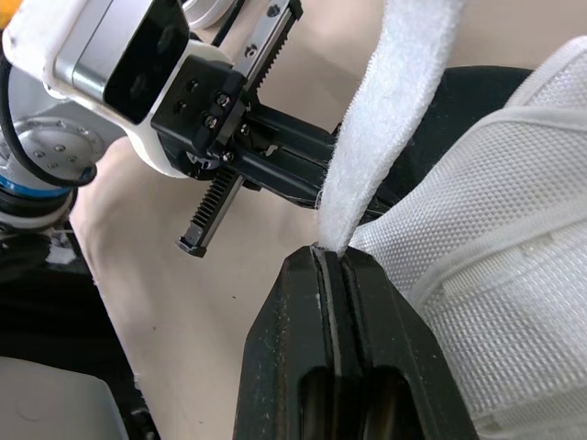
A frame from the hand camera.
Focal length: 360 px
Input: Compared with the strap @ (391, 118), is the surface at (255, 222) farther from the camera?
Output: yes
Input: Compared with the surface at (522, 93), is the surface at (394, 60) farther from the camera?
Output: no
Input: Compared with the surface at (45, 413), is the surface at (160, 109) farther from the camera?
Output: no
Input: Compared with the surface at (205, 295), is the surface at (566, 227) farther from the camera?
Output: no
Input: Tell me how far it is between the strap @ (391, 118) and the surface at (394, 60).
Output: about 1.1cm
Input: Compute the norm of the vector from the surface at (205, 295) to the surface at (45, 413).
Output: about 13.9cm
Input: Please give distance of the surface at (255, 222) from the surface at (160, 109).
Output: about 8.5cm
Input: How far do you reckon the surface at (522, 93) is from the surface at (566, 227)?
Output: about 4.8cm
